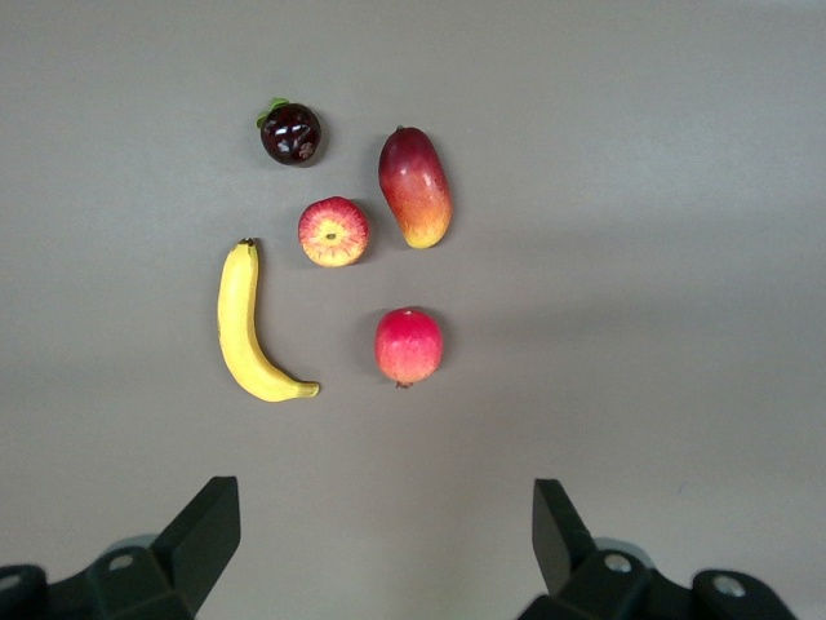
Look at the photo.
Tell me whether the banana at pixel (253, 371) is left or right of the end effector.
left

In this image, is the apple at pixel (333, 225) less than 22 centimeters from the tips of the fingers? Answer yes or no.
no

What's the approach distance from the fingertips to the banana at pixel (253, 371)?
about 38.1 centimeters

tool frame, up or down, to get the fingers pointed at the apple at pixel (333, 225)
up

